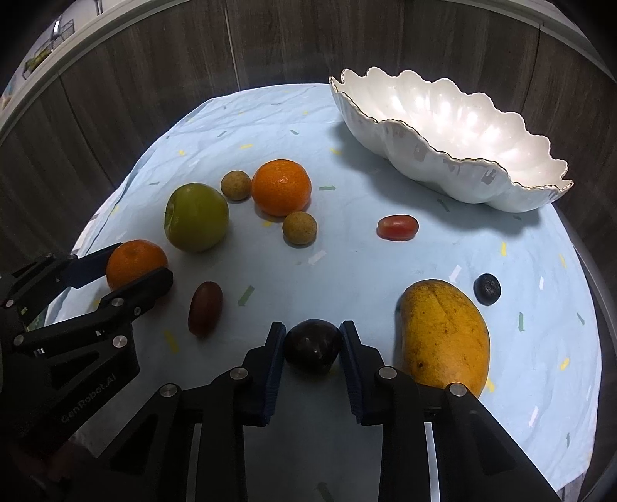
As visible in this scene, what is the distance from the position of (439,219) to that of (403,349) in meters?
0.115

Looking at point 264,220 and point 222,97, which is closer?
point 264,220

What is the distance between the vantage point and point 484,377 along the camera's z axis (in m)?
0.079

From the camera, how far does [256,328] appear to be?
129mm

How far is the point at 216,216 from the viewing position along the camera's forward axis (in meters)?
0.142

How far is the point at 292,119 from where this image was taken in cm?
27.2

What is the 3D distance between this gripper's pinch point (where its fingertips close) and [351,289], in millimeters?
34

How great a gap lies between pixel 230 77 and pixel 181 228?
47.5cm

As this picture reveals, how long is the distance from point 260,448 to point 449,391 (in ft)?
0.305

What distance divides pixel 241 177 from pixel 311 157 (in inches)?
3.08

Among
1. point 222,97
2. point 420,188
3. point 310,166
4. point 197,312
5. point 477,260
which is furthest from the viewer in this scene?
point 222,97

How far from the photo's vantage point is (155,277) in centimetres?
11.6

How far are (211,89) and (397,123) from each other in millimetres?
490

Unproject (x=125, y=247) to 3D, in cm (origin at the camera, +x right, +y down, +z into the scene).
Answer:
(-12.3, -1.2, 12.1)

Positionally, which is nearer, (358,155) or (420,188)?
(420,188)

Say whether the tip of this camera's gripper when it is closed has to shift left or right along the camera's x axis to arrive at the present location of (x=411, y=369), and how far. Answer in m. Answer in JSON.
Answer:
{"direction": "right", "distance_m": 0.044}

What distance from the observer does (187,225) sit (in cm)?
13.2

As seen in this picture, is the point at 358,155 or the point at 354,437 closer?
the point at 354,437

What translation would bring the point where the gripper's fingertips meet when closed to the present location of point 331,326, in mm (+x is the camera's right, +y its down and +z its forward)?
(8, -8, -19)

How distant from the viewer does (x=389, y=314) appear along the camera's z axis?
0.427 ft

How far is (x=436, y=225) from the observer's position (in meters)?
0.166

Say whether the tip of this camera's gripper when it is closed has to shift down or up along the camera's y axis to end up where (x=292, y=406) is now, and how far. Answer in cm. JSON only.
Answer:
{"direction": "down", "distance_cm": 3.5}

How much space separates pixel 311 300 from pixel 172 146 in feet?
0.951

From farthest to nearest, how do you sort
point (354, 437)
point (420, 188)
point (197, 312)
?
point (420, 188) → point (197, 312) → point (354, 437)

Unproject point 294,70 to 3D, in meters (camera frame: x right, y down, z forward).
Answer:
(-0.042, -0.457, 0.418)

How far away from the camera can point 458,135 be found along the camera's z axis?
0.248 meters

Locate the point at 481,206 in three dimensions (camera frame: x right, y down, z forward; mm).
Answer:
(157, -55, 175)
